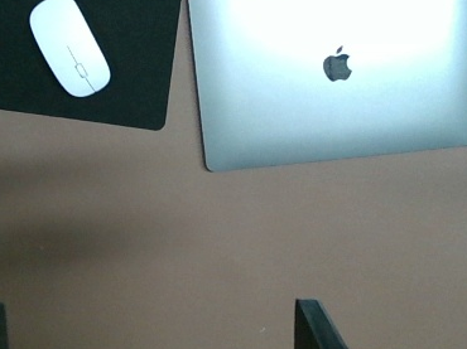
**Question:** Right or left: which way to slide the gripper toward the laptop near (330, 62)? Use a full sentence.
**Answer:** To center on the laptop near (330, 62), the arm must translate right.

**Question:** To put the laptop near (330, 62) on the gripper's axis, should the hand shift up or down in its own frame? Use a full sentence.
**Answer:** In the gripper frame, the vertical direction toward the laptop near (330, 62) is up.

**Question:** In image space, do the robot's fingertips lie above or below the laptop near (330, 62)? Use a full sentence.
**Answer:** The robot's fingertips appear below the laptop near (330, 62) in the camera image.

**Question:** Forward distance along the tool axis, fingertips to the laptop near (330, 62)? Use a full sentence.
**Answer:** To be level with the laptop near (330, 62), the gripper must still advance 37.8 cm.

